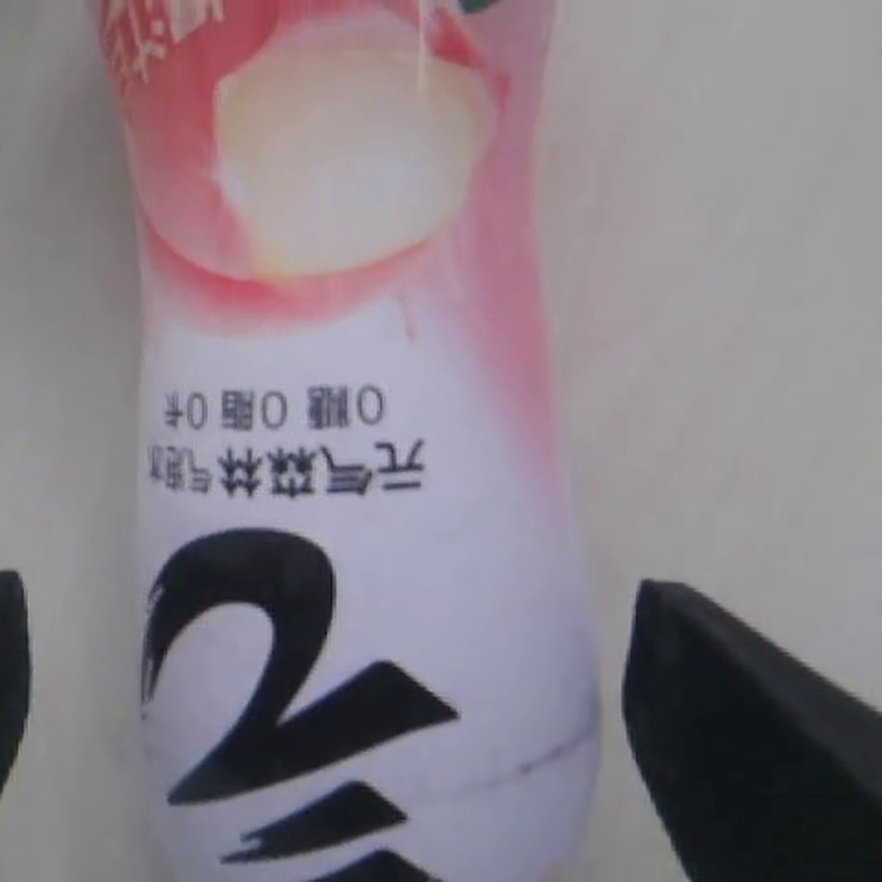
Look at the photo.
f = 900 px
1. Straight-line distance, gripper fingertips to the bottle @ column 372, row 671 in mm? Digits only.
19
